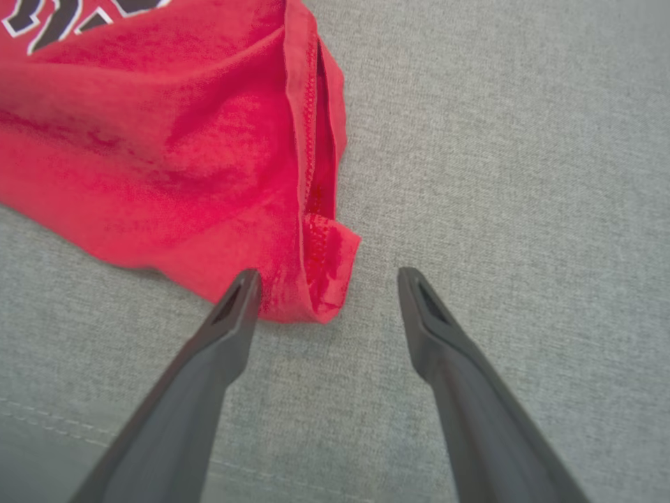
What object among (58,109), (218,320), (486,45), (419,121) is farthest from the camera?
(486,45)

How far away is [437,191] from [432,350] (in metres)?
0.08

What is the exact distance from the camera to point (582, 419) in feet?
0.43

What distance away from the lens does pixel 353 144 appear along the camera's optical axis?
151 millimetres

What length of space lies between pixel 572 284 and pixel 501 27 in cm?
14.4

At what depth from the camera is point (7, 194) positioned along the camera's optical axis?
129 mm

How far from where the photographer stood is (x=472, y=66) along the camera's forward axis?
0.17 metres

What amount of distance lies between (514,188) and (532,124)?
38mm

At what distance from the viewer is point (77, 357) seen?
12.5cm

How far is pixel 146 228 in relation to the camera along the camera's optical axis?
0.426 feet

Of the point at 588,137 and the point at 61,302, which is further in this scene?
the point at 588,137

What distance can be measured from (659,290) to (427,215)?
0.10 meters

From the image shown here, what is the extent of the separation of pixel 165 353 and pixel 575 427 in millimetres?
156

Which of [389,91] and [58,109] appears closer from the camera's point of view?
[58,109]

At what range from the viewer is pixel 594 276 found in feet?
0.47

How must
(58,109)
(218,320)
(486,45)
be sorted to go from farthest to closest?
(486,45) > (58,109) > (218,320)

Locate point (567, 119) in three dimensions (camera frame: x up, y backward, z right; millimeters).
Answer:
(64, -169, 112)

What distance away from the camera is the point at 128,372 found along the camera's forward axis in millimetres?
125

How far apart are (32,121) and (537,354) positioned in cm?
21.7

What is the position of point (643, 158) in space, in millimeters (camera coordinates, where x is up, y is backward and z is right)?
(44, -167, 147)

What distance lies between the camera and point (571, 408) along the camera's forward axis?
131mm

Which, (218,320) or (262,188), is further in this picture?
(262,188)

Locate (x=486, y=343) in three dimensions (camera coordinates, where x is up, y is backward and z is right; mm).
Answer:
(-35, -133, 57)
